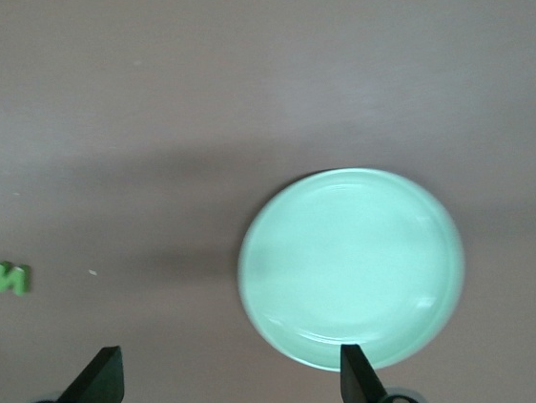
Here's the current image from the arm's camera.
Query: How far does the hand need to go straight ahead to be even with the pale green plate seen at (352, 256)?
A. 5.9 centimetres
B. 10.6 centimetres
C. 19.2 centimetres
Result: C.
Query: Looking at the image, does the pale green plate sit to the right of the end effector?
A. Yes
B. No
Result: A.
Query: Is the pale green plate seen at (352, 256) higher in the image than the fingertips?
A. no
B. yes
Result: B.
